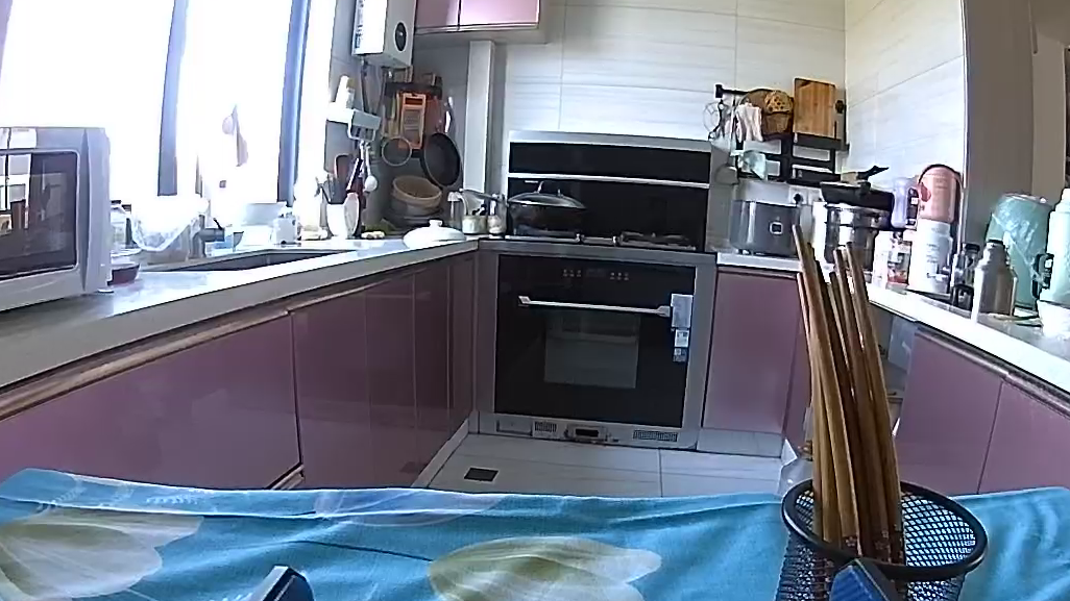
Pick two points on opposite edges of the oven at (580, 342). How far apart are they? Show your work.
Real size ≈ 84.7 cm
Opposite edges: (494, 336), (707, 351)
Size in pixels = sqrt((707 - 494)^2 + (351 - 336)^2) = 214 px
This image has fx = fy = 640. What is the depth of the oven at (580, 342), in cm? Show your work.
Distance = focal length * real size / size in pixels = 640 * 84.7 / 214 = 253.3 cm
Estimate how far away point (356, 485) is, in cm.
151.4
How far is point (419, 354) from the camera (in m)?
1.955
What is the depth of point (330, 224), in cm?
227.2
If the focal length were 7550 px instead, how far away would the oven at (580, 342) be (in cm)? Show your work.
Distance = focal length * real size / size in pixels = 7550 * 84.7 / 214 = 2988.2 cm
